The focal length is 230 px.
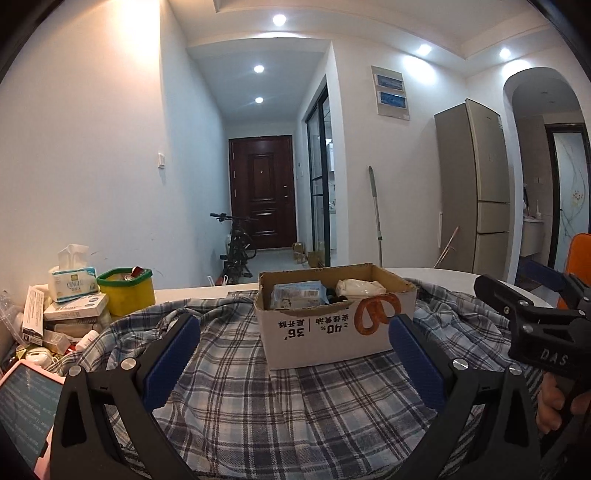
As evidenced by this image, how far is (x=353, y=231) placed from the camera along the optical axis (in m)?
1.666

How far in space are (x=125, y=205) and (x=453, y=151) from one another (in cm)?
227.8

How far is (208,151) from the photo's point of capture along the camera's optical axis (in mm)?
2384

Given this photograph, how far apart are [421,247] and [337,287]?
1761 mm

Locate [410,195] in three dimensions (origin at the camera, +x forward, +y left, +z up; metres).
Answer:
(1.671, -0.958, 0.445)

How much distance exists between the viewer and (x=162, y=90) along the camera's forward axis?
1015mm

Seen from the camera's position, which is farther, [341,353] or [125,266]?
[125,266]

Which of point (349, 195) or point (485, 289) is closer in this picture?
point (485, 289)

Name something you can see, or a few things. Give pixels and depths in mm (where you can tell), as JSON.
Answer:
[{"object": "blue plaid cloth", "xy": [277, 406], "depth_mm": 206}, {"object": "blue packet", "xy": [297, 294], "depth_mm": 309}, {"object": "orange chair", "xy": [580, 259]}, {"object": "tissue box", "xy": [72, 281]}, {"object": "cardboard box", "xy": [332, 325], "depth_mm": 264}, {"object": "white packet", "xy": [357, 286], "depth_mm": 340}]

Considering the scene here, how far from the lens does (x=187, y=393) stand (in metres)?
0.215

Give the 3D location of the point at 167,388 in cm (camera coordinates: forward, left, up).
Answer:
(6.9, 5.2, -5.7)

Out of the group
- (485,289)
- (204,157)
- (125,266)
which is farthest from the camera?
(204,157)

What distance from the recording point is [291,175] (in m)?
4.116

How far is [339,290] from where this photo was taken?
1.125 feet

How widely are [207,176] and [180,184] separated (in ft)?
2.906

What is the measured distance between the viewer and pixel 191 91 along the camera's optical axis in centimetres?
154.9

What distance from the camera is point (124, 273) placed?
451mm

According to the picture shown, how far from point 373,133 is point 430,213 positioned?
0.859 metres
